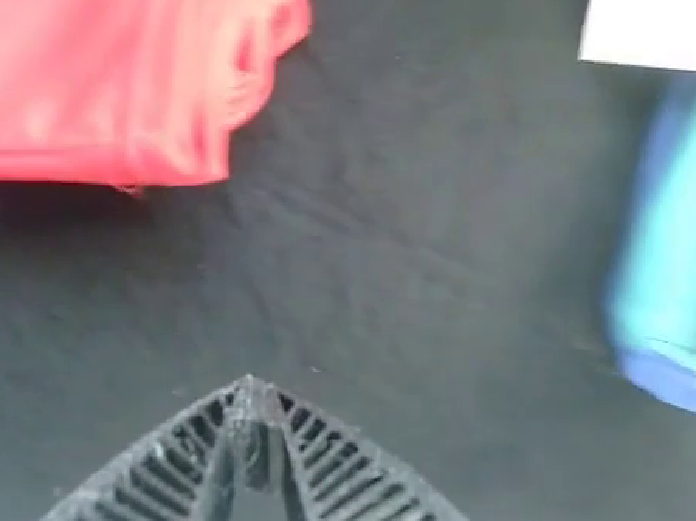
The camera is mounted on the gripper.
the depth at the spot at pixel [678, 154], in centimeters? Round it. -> approximately 24 cm
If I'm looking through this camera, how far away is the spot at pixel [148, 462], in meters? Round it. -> approximately 0.10 m
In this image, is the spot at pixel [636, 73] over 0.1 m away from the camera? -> yes
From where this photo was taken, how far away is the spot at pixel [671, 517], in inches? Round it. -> approximately 9 in
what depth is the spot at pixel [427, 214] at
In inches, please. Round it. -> approximately 10 in
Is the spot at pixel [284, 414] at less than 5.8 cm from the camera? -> no
